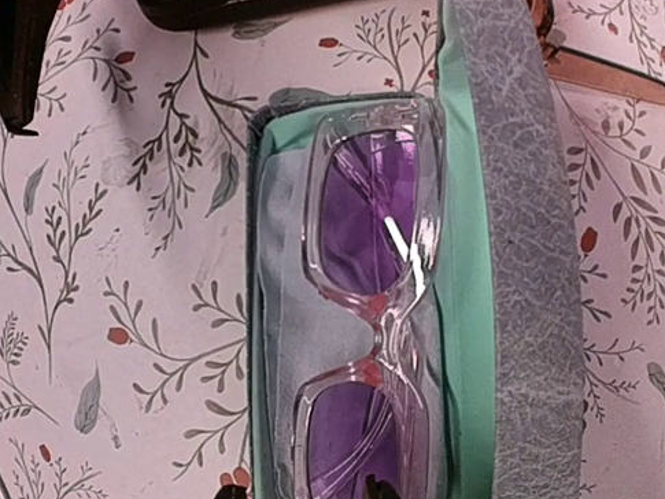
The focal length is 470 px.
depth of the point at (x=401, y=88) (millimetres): 175
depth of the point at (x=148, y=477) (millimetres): 159
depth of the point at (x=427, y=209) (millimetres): 132
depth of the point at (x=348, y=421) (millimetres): 128
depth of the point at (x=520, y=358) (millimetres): 72
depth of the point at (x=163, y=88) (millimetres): 191
